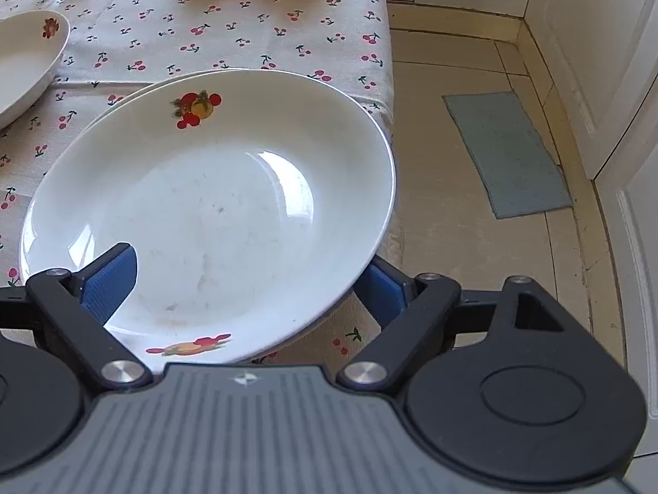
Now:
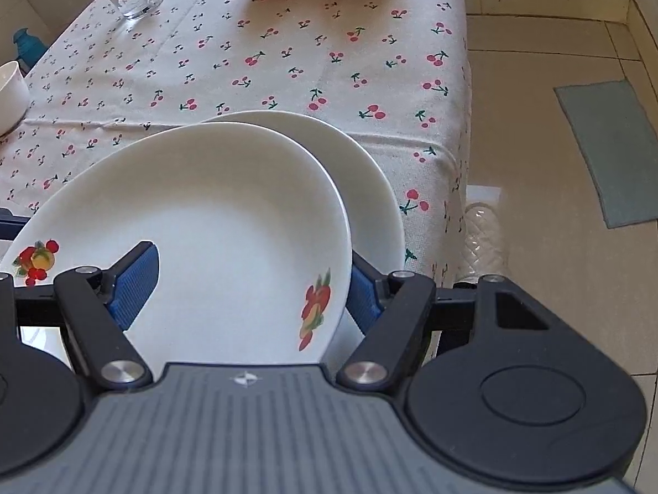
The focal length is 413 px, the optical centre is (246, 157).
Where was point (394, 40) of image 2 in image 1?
[332, 22]
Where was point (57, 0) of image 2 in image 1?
out of view
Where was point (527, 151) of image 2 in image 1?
[416, 150]
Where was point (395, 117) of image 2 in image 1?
[340, 80]
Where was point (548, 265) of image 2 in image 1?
[441, 251]
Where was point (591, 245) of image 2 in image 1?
[482, 233]
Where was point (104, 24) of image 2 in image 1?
out of view
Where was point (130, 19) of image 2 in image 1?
out of view
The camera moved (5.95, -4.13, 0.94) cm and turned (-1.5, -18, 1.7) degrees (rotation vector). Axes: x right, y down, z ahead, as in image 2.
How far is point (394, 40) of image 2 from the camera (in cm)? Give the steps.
Match in image 1: (332, 22)
Lens distortion: too large to triangulate
Depth by eye ≈ 28.4 cm
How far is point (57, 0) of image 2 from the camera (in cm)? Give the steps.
Match in image 1: out of view, so can't triangulate
Depth by eye ≈ 169.6 cm
